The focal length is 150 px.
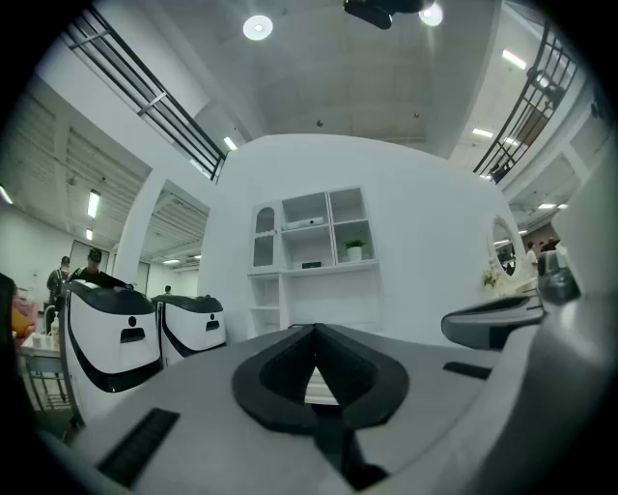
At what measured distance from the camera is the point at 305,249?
1.284 m

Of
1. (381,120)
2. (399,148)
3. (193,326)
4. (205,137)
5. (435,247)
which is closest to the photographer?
(193,326)

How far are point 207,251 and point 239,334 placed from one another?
110.2 cm

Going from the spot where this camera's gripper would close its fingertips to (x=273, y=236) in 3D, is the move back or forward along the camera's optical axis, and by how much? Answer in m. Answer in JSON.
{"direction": "forward", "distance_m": 1.007}

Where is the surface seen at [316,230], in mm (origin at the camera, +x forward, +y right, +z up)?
(1115, 34, 148)

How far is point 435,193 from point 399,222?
0.549 meters

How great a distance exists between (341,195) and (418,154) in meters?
1.232

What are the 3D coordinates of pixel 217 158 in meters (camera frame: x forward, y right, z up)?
(2.205, -1.777, 1.735)

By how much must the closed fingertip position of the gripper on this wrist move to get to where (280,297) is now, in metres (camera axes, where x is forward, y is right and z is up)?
(0.885, -0.230, -0.285)

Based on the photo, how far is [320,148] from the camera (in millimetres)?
1666

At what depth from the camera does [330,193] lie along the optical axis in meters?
1.134

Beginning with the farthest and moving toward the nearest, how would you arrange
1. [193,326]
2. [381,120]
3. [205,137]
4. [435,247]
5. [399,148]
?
[381,120], [205,137], [399,148], [435,247], [193,326]

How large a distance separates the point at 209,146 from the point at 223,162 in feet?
1.373

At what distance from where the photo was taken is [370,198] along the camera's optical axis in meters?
1.276

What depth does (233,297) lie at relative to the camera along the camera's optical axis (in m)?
1.356

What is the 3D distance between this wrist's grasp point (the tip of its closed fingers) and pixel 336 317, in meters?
1.079

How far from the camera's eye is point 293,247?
131.6cm

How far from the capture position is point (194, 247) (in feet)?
10.423

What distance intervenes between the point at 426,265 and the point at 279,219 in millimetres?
1244

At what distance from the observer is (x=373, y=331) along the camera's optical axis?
0.966 m

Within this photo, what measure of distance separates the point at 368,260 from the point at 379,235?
14.92 inches

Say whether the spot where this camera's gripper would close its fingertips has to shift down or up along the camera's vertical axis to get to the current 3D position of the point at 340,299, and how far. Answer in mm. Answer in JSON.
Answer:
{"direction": "down", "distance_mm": 334}

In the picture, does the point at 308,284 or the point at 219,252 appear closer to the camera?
the point at 308,284

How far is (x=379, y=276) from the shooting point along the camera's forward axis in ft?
3.104

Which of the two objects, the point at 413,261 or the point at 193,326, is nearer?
the point at 193,326

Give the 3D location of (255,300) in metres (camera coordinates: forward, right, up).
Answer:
(1.095, -0.454, -0.406)

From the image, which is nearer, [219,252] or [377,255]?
[377,255]
